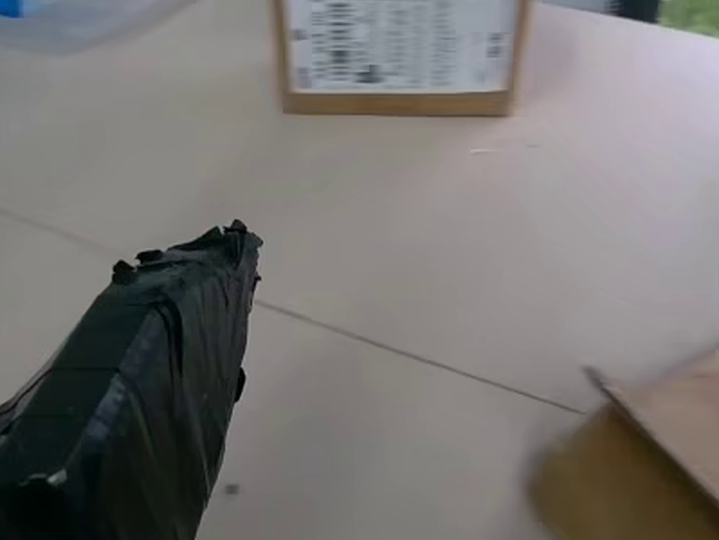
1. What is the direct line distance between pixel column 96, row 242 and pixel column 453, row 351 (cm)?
roughly 16.0 cm
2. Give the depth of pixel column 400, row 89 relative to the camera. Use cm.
Pixel column 400, row 89 sits about 36.7 cm away.
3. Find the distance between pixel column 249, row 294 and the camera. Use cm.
Estimated at 10.3 cm.
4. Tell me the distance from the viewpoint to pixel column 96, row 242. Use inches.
The camera is 12.3 in from pixel column 96, row 242.
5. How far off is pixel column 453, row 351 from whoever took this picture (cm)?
It's 26.2 cm away.
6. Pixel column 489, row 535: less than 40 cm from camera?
Yes
